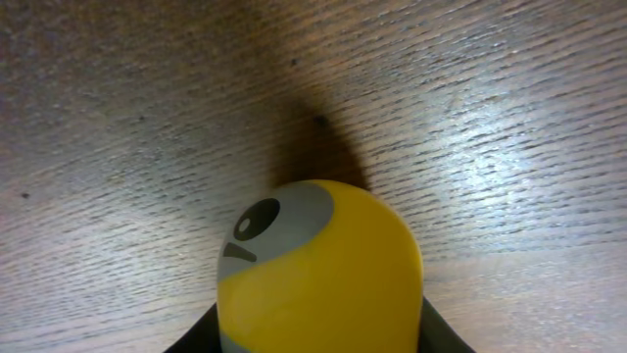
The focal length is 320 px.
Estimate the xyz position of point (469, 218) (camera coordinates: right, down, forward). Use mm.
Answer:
(52, 14, 104)

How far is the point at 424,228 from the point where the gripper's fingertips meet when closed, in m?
0.044

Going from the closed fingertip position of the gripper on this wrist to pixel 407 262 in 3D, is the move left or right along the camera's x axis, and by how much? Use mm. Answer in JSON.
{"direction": "right", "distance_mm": 20}

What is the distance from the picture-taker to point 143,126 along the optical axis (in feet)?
0.280

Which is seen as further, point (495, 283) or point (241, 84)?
point (495, 283)

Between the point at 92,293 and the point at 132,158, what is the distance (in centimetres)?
8.1

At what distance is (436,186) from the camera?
97mm

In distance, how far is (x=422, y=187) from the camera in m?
0.097

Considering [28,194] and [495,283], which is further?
[495,283]

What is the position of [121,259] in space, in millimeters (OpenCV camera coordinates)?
(-72, 32, 120)

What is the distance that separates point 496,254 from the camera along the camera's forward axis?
115 millimetres

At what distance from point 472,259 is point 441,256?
12mm

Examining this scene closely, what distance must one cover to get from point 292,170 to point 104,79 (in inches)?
2.08

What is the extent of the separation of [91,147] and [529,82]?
0.385 feet

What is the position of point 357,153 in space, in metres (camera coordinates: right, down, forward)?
(0.013, -0.006, 0.089)

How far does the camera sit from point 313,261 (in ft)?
0.200

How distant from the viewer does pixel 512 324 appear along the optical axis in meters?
0.145

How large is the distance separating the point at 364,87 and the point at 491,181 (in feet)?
0.164

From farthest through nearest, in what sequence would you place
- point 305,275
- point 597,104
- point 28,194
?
point 28,194 > point 597,104 > point 305,275

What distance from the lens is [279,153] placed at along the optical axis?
0.294 ft

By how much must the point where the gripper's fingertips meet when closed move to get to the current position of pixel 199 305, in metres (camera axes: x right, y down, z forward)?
(-0.048, 0.022, 0.043)

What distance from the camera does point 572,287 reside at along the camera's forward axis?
0.127m

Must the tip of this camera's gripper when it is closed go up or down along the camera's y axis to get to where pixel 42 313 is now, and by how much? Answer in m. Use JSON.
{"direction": "down", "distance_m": 0.028}

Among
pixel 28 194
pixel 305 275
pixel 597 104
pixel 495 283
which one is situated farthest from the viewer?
pixel 495 283

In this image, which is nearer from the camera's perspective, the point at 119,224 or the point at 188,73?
the point at 188,73

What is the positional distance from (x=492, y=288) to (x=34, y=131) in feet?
0.544

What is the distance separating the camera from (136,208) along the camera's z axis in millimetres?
104
